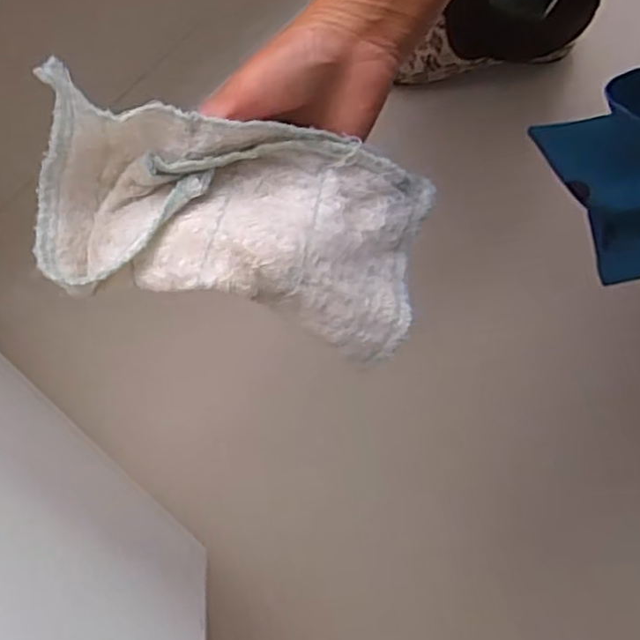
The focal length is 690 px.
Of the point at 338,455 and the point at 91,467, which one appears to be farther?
the point at 338,455

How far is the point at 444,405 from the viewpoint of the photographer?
0.809 m

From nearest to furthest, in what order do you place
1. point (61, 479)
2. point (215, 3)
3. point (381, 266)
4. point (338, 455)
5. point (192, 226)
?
point (192, 226), point (381, 266), point (61, 479), point (338, 455), point (215, 3)

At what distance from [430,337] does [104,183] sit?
514 millimetres

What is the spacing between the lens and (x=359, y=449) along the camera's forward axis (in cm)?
78.6

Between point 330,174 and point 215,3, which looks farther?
point 215,3

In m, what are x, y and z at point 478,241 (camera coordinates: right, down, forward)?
(0.172, -0.091, 0.805)

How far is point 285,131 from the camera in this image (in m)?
0.349

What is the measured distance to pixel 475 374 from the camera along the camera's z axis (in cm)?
81.8

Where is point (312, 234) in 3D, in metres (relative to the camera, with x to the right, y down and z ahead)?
(-0.004, -0.044, 0.349)

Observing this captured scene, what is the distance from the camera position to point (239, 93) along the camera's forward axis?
33.5 centimetres

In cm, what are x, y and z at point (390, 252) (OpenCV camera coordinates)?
(3.9, -3.9, 39.8)

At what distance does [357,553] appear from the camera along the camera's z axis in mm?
738

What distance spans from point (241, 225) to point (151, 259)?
0.164ft

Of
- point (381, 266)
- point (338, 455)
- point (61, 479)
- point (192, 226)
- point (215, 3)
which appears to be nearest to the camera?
point (192, 226)

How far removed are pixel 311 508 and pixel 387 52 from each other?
20.25 inches

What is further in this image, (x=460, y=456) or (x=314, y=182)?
(x=460, y=456)

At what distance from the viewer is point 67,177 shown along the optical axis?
0.355m

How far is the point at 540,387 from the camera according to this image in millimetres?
821

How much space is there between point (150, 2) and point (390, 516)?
2.279 ft

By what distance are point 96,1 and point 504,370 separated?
2.204 feet

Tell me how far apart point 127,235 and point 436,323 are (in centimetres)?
51.8

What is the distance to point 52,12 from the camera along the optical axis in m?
0.805
